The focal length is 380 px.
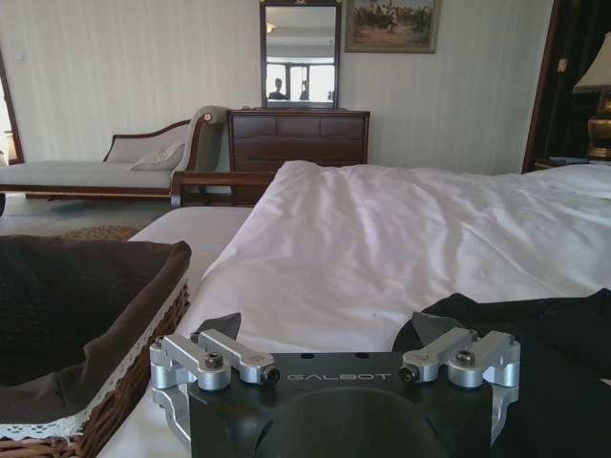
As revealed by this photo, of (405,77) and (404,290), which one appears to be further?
(405,77)

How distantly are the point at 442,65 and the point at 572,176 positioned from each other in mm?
2264

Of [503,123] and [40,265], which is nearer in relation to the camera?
[40,265]

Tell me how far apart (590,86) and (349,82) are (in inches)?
69.29

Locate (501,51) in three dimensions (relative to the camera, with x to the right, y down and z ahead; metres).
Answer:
(1.666, -1.567, 3.192)

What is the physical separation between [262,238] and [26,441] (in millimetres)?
410

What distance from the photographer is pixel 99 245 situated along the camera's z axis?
52.9 centimetres

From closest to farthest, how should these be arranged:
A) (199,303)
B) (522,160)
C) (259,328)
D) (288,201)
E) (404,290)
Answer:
(259,328)
(199,303)
(404,290)
(288,201)
(522,160)

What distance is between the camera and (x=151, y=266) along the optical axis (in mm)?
526

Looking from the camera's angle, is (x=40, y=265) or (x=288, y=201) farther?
(x=288, y=201)

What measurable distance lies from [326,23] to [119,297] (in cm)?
319.1

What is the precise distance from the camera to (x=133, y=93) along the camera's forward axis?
3303 millimetres

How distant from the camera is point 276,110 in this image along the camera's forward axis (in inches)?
117.51

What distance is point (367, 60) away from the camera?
3.224 metres

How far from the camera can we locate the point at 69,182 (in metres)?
2.824

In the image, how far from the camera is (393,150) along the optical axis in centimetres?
344.9

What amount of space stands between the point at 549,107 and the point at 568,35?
0.546 metres

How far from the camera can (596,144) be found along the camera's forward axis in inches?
87.99

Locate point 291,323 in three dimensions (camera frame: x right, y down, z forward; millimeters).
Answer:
(-16, 92, 384)

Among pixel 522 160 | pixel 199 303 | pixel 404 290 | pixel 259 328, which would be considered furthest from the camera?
pixel 522 160

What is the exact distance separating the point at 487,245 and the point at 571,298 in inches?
9.17

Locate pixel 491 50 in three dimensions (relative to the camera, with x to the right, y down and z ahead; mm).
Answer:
(1576, -1575, 3193)

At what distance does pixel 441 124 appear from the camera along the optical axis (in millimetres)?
3378
